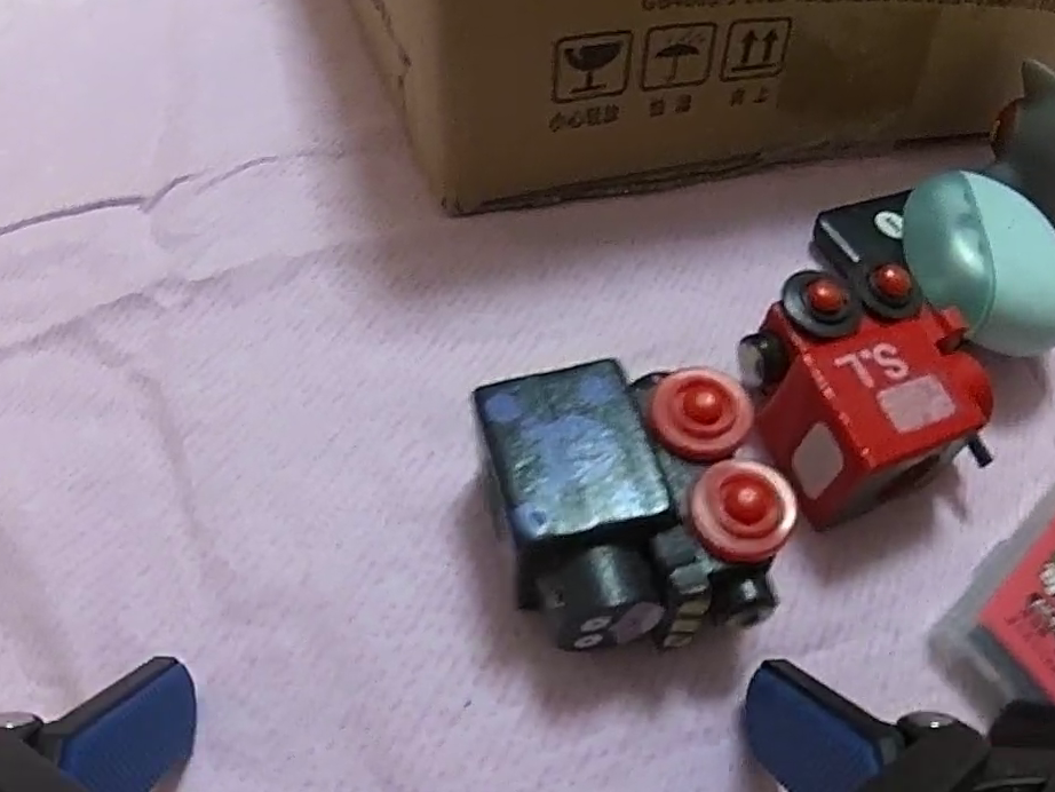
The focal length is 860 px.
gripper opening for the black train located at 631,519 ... 49 mm
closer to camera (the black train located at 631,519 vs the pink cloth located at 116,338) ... The black train
